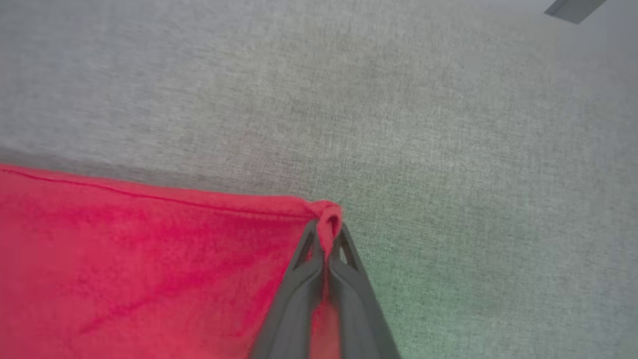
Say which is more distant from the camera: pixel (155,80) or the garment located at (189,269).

pixel (155,80)

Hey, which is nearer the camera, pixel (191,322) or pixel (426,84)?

pixel (191,322)

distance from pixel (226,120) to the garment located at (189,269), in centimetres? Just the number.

7.5

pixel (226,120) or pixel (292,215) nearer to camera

pixel (292,215)

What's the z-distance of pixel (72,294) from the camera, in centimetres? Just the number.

11.4

